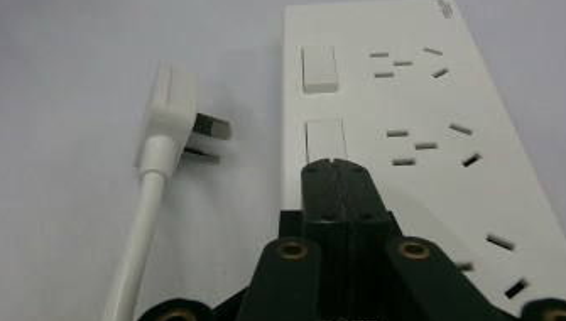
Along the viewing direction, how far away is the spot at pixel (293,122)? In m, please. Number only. 0.140
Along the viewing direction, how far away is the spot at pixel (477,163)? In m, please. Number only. 0.121
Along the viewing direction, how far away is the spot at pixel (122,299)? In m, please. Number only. 0.095
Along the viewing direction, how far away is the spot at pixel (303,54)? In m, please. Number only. 0.161
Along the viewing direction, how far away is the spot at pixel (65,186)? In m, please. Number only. 0.162
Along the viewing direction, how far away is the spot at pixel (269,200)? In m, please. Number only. 0.149
